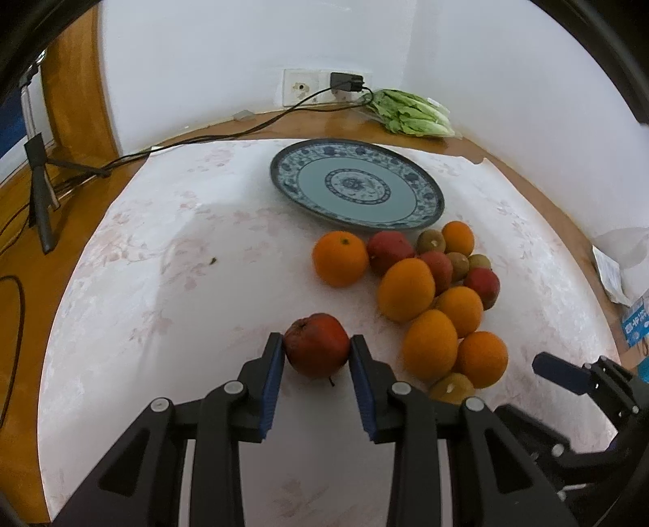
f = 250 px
Query: Is the red apple too wide to grasp if the fingers open to 1.4 cm?
Result: Yes.
Query: If the blue patterned plate at (422, 182) had to go to where the red apple at (319, 357) is, what would the move be in the camera's left/right, up/down and forward/back directions?
Result: 11.8 cm left / 14.1 cm down / 14.3 cm back.
Query: To reach the blue patterned plate at (422, 182) in this image, which way should the plugged charger go vertically?
Result: Down.
Query: Depth from the camera, the plugged charger as reference: is the red apple closer or farther?
Result: Closer.
